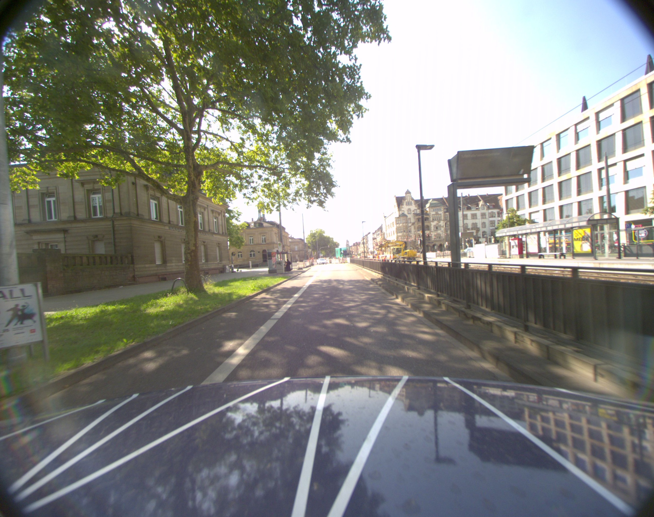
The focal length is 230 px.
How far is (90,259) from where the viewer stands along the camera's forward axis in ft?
48.0

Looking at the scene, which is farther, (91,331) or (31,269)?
(31,269)

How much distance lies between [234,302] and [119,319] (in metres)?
3.33

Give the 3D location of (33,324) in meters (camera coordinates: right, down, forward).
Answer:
(-4.24, 0.91, 3.31)

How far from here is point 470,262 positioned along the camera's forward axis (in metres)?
22.8

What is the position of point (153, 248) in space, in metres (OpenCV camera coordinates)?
(-14.89, -1.05, 19.61)

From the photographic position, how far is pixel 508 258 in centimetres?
2197

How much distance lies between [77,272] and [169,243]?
8.02 meters

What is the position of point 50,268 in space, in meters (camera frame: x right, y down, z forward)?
(-15.00, 0.43, 12.38)

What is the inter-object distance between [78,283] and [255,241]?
47560 millimetres

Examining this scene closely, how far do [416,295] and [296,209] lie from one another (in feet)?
41.1

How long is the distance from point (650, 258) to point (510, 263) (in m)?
6.31

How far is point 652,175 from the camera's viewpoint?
25559 millimetres

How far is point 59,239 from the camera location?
694 inches

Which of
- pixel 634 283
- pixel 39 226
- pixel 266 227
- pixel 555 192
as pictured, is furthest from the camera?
pixel 266 227

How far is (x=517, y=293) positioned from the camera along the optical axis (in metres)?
3.33

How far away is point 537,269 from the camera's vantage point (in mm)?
15224

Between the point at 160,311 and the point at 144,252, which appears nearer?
the point at 160,311

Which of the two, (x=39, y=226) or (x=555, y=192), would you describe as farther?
(x=555, y=192)

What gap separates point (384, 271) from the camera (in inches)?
494

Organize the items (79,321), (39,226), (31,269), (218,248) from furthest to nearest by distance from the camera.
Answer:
(218,248) > (39,226) > (31,269) > (79,321)

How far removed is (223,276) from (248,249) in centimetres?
3729

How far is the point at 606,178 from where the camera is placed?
25656mm
